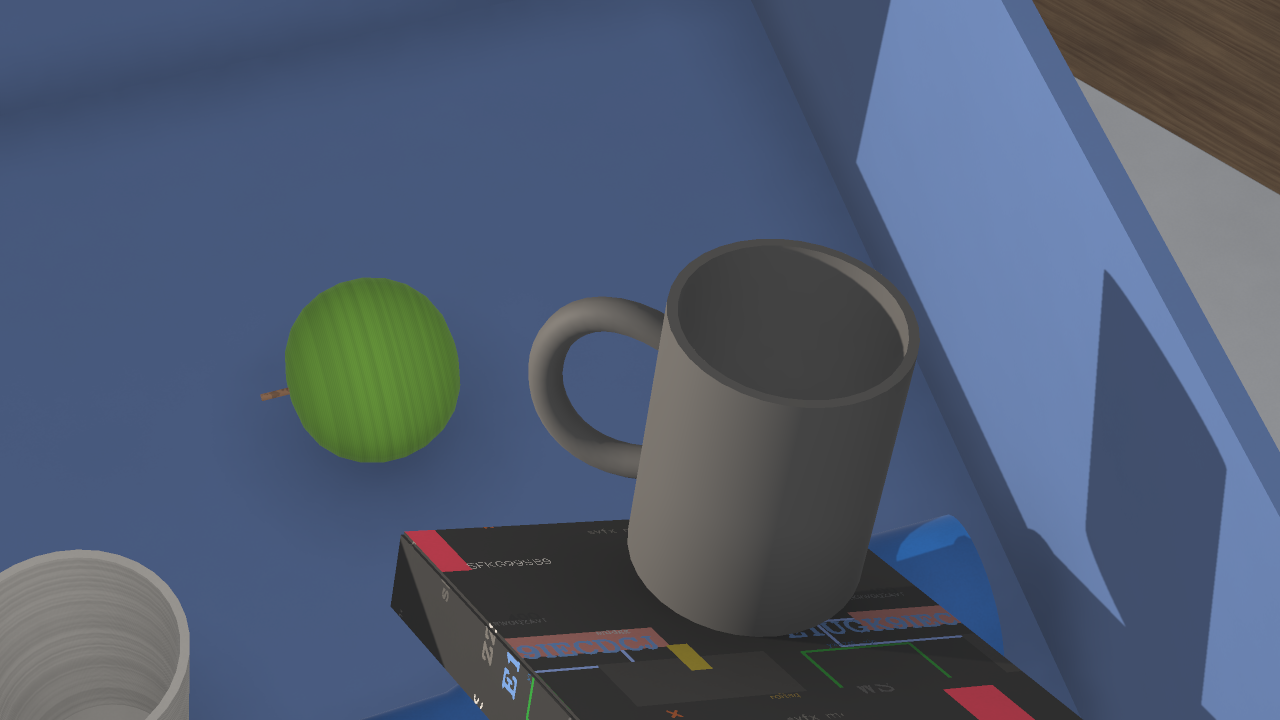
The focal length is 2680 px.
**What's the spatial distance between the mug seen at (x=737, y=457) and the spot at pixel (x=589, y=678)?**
About 0.071 metres.

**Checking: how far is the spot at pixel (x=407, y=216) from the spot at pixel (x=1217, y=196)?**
About 0.316 metres.

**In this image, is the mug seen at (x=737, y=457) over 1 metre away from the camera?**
No.

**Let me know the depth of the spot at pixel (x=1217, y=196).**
About 1.048 metres.

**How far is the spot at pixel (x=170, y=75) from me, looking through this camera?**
About 1.087 metres.

